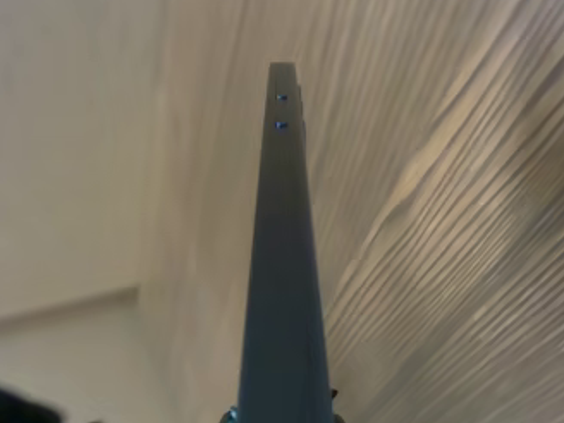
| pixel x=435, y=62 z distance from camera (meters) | 0.274 |
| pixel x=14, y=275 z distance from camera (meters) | 0.796 |
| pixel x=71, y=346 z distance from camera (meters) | 0.980 |
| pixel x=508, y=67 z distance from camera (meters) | 0.237 |
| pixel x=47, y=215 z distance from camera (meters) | 0.741 |
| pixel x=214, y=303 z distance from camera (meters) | 0.642 |
